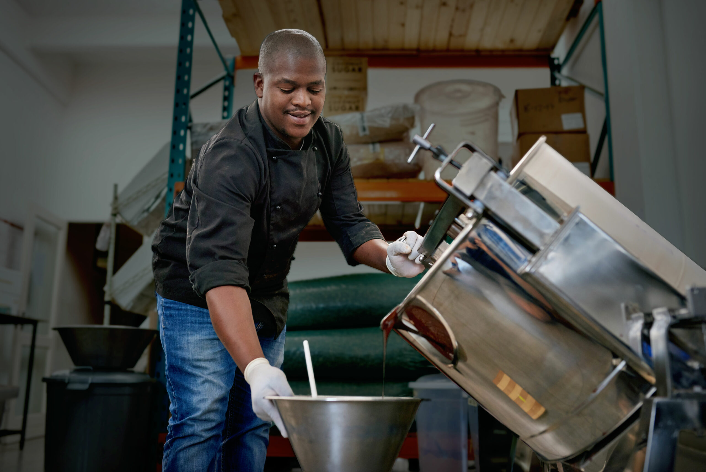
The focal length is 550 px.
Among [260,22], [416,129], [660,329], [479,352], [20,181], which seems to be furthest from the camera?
[20,181]

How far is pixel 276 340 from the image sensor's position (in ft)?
3.83

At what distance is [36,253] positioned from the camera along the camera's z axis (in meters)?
3.86

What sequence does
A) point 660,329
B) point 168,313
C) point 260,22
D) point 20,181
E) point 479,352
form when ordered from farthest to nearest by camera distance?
point 20,181 → point 260,22 → point 168,313 → point 479,352 → point 660,329

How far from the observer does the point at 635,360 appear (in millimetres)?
559

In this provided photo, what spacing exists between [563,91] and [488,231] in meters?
1.86

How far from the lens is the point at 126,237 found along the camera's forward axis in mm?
5008

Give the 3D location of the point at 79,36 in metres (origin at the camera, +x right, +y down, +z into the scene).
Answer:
(-1.93, -1.40, 3.86)

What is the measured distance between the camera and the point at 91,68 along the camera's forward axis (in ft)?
13.9

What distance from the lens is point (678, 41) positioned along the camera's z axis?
1.87 metres

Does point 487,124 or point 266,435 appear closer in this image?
point 266,435

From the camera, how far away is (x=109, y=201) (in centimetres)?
398

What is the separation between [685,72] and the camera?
1837 mm

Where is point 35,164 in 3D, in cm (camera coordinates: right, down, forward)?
(-221, -50, 382)

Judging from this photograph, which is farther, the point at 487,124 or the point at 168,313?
the point at 487,124

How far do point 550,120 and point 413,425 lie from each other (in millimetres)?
1300

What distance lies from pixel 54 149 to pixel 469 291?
4.19 meters

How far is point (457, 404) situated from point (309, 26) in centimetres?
170

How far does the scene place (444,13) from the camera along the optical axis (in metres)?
2.31

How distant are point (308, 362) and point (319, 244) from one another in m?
2.51

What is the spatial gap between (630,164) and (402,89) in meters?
1.82

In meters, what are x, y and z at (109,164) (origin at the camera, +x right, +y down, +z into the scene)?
(-1.79, -0.52, 4.03)

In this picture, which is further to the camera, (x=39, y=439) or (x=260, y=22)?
(x=39, y=439)
